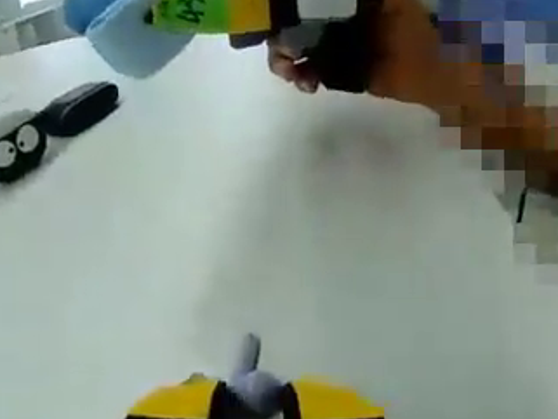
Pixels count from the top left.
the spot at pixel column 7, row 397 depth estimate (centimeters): 10.9
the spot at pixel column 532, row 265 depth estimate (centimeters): 16.5
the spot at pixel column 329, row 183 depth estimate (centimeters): 22.6
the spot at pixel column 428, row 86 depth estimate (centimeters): 22.0
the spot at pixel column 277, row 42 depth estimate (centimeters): 20.1
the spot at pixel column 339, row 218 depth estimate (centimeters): 20.0
